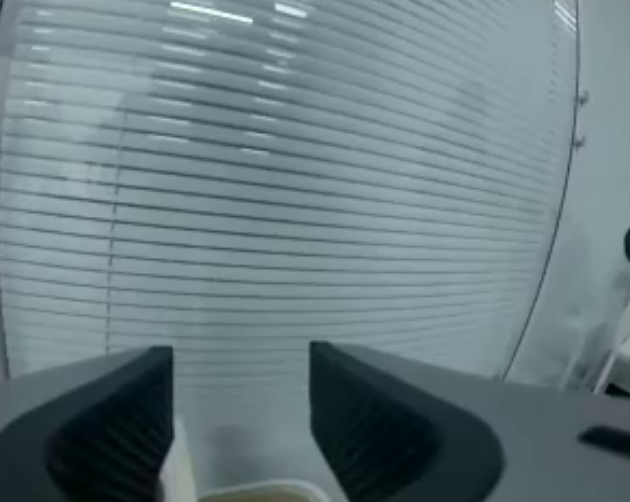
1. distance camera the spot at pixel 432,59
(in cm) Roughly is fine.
Roughly 40cm.
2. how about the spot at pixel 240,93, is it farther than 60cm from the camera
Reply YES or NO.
NO.
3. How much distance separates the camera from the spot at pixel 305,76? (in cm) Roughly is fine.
Roughly 32cm.
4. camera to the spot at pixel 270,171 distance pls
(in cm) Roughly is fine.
Roughly 34cm.
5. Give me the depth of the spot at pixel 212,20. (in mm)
Roughly 256mm.
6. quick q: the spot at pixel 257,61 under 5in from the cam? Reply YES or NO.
NO.
